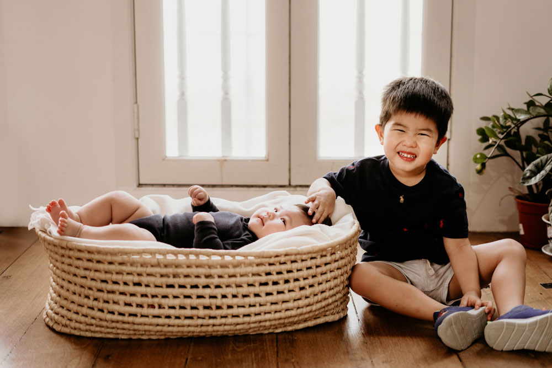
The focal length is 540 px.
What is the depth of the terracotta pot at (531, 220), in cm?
193.7
